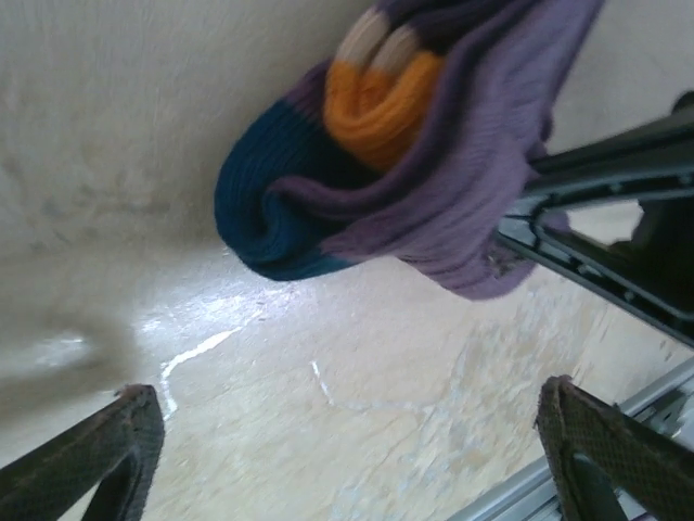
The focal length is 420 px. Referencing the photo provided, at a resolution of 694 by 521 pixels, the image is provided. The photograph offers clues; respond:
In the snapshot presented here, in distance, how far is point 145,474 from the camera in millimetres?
88

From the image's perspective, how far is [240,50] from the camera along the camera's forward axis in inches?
3.82

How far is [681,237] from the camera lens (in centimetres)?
12.5

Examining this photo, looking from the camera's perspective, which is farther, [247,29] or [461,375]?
[461,375]

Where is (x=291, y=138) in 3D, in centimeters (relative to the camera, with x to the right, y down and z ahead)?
(-1.2, -2.8, 9.8)

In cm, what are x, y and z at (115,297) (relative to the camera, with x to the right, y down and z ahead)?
(-5.3, 0.9, 9.9)

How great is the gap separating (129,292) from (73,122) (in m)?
0.039

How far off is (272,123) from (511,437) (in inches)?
8.96

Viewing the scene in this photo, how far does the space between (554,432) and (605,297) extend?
0.059 m

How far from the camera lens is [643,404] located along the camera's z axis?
36.6 centimetres

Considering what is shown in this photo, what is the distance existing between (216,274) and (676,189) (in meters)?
0.121

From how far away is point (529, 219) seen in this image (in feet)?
0.399

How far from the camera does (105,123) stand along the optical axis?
0.285ft

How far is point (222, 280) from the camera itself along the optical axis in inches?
4.42

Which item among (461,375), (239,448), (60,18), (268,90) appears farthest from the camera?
(461,375)

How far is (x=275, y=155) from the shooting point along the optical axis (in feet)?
0.321

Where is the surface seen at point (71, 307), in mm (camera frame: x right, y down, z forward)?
(-61, 11, 94)

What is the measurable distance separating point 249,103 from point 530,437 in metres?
0.254

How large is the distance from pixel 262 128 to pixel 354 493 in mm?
151

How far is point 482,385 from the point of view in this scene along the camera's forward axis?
0.670ft

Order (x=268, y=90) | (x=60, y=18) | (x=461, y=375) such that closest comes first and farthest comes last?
(x=60, y=18) < (x=268, y=90) < (x=461, y=375)

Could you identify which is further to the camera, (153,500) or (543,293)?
(543,293)

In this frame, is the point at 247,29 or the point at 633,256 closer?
the point at 247,29
